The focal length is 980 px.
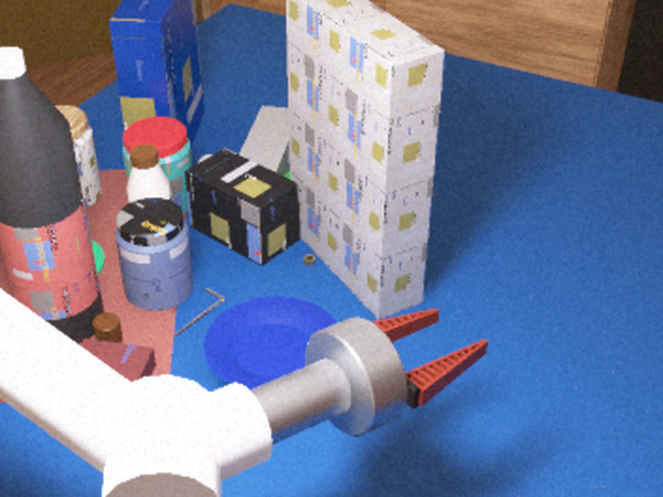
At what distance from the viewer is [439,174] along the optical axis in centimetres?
125.4

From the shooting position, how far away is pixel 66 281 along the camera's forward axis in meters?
0.95

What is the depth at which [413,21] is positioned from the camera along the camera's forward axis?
1.89 metres

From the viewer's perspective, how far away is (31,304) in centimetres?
96.0

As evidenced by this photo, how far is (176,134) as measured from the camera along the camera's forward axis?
112.9 cm

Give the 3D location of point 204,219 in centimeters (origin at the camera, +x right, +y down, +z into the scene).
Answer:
(-14.8, -3.4, 113.4)

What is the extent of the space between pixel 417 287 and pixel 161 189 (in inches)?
11.47

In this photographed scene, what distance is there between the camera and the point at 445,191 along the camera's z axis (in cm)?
122.4

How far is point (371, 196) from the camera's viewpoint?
96.0 centimetres

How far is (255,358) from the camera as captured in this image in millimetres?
982

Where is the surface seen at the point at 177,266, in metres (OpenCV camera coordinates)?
(-0.160, 0.018, 1.014)

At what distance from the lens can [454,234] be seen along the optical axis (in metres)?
1.16

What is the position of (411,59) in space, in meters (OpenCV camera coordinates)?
(0.069, -0.164, 0.862)
